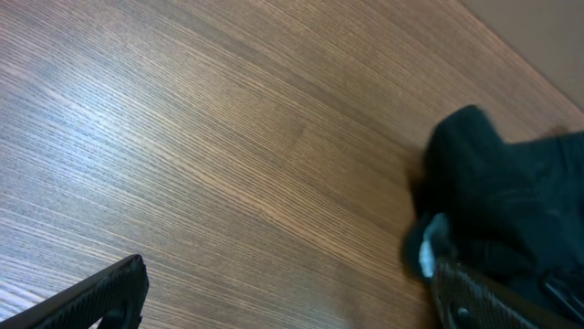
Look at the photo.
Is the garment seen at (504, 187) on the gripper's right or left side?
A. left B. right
B.
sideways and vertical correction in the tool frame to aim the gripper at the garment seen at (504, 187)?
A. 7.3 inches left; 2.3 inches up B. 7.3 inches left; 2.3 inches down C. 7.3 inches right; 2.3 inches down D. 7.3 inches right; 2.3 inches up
C.
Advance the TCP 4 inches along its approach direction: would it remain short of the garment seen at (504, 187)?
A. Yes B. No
A.
